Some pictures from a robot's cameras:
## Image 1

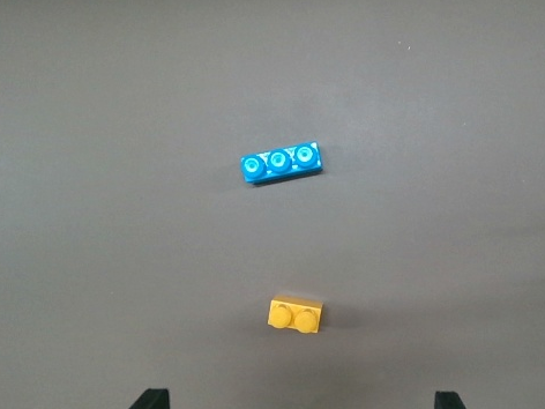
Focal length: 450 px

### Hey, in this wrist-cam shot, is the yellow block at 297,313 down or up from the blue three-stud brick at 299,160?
Down

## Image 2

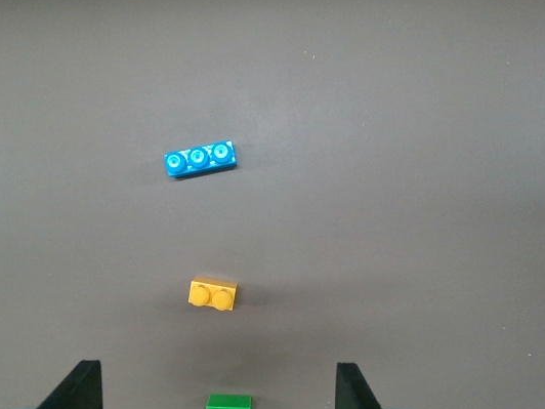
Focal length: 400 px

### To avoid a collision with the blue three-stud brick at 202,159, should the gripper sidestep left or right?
Right

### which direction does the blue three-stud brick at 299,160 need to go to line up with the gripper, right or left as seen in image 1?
Right

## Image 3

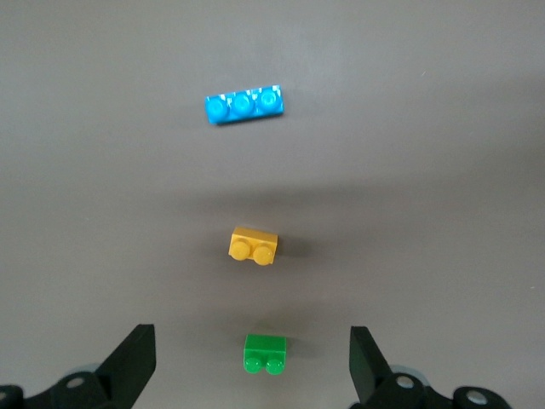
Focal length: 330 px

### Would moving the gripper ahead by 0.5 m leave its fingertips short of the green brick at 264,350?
No

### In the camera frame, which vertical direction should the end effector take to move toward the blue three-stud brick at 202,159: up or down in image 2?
Up

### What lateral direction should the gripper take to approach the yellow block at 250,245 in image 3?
Left

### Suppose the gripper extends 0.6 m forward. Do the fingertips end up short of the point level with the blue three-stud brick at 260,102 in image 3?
No

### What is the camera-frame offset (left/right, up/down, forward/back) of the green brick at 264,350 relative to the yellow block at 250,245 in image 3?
Right by 0.017 m, down by 0.162 m and forward by 0.044 m

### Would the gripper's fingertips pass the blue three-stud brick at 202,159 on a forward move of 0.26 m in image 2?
No

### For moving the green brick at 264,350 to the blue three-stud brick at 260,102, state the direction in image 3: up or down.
Up

